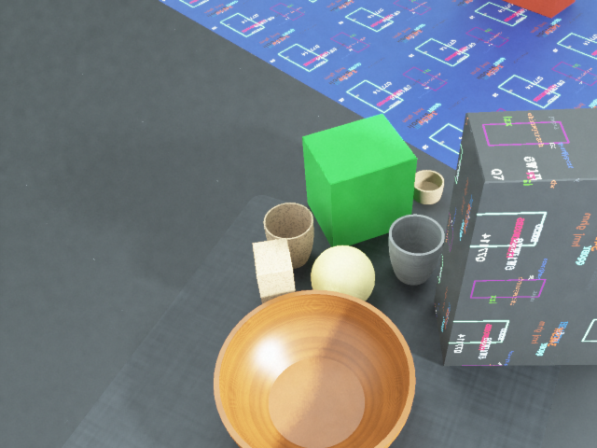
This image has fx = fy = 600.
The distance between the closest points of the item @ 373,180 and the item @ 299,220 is 1.6 cm.
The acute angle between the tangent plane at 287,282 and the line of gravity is 0°.
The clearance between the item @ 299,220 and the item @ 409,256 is 6.9 cm.
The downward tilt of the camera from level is 47°.
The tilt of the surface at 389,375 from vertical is 40°.
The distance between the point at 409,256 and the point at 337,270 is 6.5 cm.
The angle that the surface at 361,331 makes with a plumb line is 34°.
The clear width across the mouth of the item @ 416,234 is 4.4 cm.
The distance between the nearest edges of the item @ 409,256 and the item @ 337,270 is 2.0 cm.
